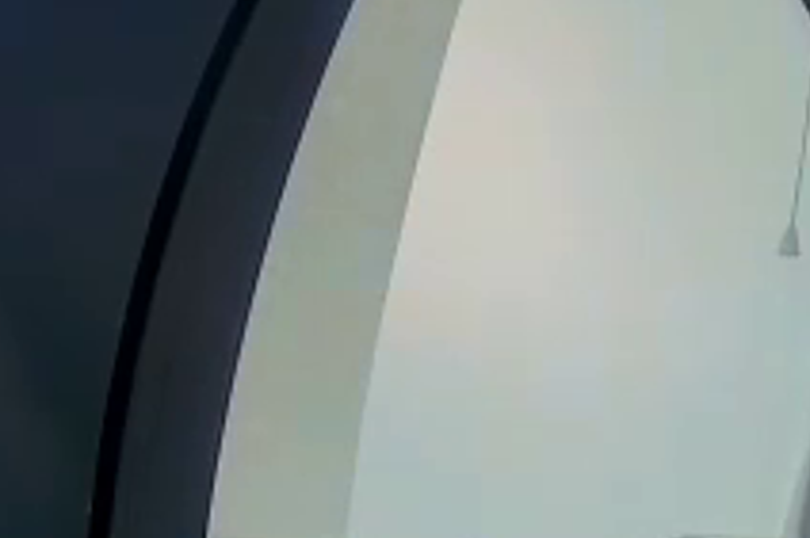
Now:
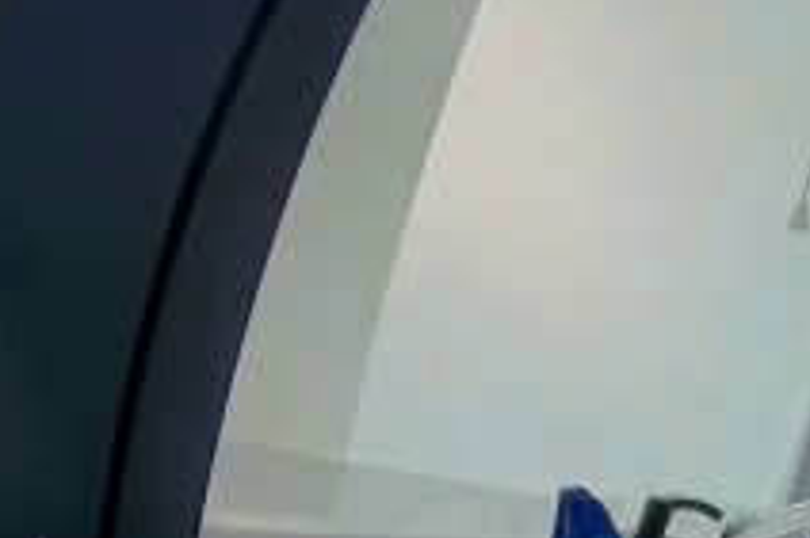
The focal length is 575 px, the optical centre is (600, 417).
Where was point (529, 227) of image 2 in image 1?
[517, 277]
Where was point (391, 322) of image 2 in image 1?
[380, 392]
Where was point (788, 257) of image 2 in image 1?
[779, 284]
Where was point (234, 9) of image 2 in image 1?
[182, 64]
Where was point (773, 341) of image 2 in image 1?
[770, 369]
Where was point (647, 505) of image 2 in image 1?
out of view
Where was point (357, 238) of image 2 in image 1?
[337, 306]
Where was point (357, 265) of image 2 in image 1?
[339, 335]
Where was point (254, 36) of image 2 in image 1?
[207, 93]
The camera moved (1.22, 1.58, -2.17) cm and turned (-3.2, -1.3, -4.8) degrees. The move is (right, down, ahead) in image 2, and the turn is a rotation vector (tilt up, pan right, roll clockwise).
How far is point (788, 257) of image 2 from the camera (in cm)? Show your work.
Match in image 1: (779, 284)
Lens distortion: too large to triangulate
Depth by eye ≈ 66.0 cm
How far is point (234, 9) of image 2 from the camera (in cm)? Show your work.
Match in image 1: (182, 64)
Lens distortion: too large to triangulate
Depth by eye ≈ 14.5 cm
